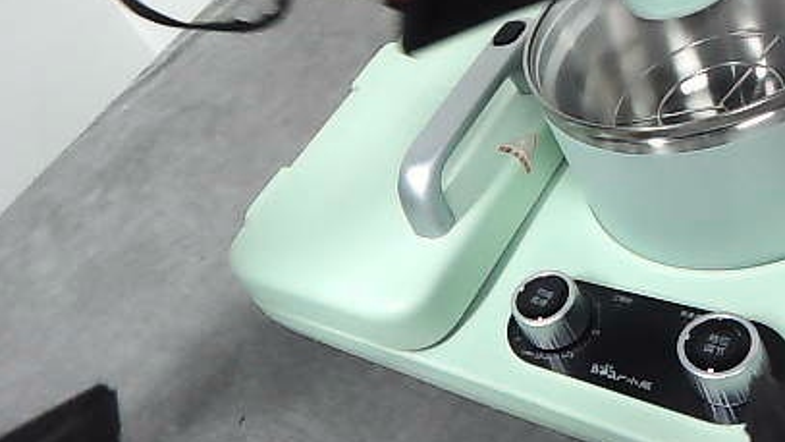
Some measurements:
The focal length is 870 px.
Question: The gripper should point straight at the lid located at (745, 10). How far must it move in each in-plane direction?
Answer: right by 14.6 centimetres / up by 0.8 centimetres

